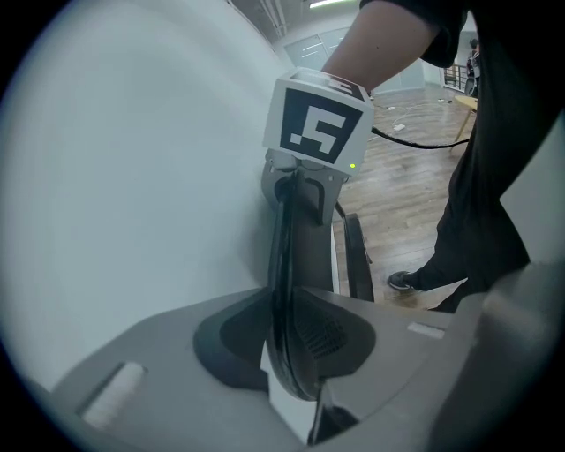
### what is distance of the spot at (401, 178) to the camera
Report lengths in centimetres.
Maybe 99.1 cm.

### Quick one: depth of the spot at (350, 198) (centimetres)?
About 117.9 cm.

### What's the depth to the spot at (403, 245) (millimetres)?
Depth: 734 mm.

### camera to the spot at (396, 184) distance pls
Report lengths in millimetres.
About 990 mm.

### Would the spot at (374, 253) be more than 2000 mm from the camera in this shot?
No

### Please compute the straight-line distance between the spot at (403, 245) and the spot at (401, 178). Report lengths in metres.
They're about 0.703 m apart.

